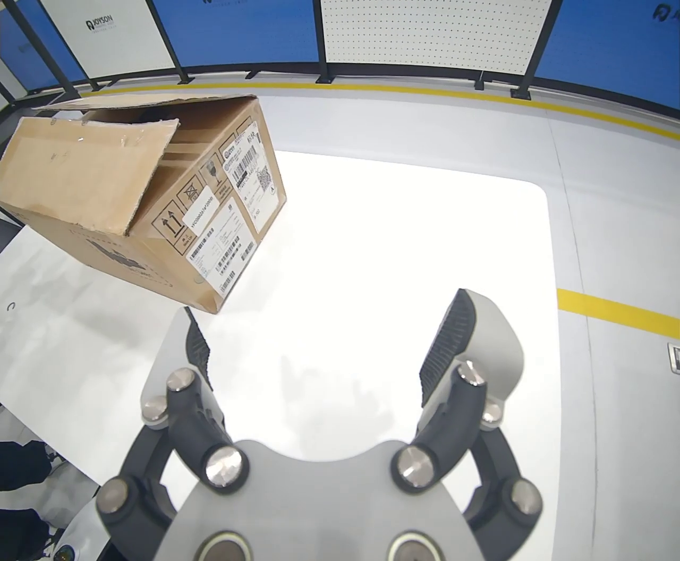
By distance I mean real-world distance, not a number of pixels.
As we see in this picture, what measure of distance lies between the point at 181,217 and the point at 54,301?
1.090 feet

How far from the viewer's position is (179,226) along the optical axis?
269mm

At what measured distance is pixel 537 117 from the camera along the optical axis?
1596mm

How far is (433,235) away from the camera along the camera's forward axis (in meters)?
0.381

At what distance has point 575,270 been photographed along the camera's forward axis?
1.027 meters

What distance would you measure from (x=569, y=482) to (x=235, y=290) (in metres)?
1.121

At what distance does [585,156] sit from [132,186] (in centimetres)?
212.8

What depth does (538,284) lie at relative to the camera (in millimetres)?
327

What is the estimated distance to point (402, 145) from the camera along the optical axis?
5.024ft

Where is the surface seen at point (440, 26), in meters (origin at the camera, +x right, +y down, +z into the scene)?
(0.731, -1.689, 1.589)

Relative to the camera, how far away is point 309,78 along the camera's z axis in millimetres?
2095

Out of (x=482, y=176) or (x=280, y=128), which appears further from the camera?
(x=280, y=128)

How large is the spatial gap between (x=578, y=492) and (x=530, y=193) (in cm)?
94.5

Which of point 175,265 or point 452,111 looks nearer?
point 175,265

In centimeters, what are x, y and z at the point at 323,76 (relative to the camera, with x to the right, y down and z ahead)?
(-6.9, -165.7, 204.8)

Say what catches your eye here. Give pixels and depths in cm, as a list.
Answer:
- box (138, 186): 22.6 cm

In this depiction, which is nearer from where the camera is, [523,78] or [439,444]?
[439,444]

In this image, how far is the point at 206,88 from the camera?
7.082 ft
